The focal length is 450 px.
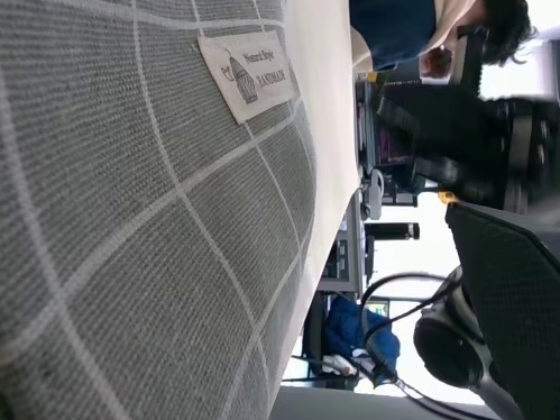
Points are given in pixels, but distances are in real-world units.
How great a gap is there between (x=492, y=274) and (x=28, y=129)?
0.287 ft

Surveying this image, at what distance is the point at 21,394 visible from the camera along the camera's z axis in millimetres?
72

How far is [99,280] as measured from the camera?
0.084 m

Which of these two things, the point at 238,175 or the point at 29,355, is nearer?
the point at 29,355

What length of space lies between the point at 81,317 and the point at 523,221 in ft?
0.269

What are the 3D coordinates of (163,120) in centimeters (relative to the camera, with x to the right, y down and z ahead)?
(-3.0, -2.3, 11.2)

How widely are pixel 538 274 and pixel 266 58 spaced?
0.532 feet

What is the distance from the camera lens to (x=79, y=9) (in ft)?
0.283

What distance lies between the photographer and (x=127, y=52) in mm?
102

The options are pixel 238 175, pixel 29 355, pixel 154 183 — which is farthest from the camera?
pixel 238 175

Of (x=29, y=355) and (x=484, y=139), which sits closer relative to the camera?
(x=29, y=355)

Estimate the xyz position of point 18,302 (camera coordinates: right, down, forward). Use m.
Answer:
(-0.043, 0.015, 0.072)

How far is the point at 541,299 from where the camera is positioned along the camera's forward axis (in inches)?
2.83

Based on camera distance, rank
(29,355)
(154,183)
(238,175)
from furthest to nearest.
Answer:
(238,175) → (154,183) → (29,355)

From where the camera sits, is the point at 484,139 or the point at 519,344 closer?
the point at 519,344

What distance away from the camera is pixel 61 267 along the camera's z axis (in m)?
0.078

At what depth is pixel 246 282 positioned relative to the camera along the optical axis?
0.139m

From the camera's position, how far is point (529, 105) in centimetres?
19.8

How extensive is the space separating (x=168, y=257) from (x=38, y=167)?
0.036 meters

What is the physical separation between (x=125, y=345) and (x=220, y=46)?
11.3 centimetres

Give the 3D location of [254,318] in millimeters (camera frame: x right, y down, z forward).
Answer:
(-8, 34, 142)

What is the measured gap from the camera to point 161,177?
106 mm
